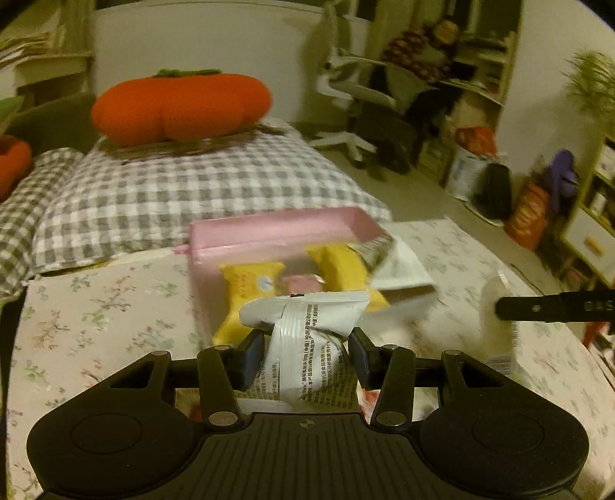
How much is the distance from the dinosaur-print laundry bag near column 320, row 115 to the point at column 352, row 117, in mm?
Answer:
no dinosaur-print laundry bag in this image
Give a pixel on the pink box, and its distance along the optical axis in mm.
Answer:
column 277, row 231, 404mm
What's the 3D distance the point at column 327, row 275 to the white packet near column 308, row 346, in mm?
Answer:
197mm
